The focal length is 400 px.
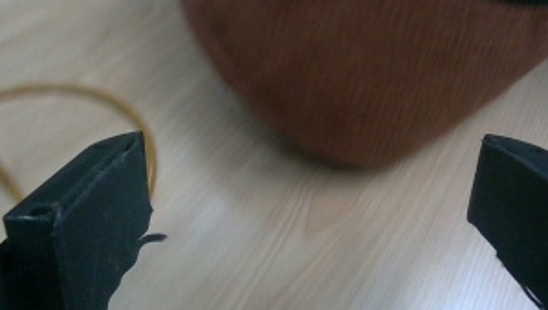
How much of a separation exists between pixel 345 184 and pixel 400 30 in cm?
9.8

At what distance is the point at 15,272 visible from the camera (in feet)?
0.211

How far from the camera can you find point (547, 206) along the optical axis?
74mm

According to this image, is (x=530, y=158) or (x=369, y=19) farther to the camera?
(x=369, y=19)

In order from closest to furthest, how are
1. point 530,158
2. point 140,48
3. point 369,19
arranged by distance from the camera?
point 530,158 → point 369,19 → point 140,48

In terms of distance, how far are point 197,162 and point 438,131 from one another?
0.137 m

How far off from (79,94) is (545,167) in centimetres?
27.0

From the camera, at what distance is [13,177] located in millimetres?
227

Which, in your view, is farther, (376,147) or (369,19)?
(376,147)

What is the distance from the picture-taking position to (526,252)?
0.080 m

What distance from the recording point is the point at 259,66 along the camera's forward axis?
0.191m

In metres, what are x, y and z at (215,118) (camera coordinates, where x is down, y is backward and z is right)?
(-0.024, -0.259, -0.038)

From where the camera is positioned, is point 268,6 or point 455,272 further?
point 455,272

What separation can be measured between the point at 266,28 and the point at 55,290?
0.141 meters

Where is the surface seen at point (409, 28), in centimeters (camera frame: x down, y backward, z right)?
(-5.2, -16.0, 5.5)

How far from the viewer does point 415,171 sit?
0.237m

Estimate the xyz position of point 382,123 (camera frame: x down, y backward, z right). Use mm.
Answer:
(-15, -195, 53)

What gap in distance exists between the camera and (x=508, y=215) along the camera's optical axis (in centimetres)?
8.5

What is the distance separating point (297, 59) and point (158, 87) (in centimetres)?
13.2

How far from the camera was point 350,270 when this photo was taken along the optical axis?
0.199 m

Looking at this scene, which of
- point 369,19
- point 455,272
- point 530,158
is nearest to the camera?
point 530,158

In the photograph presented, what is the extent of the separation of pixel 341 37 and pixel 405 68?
0.104ft

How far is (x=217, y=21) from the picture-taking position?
190mm
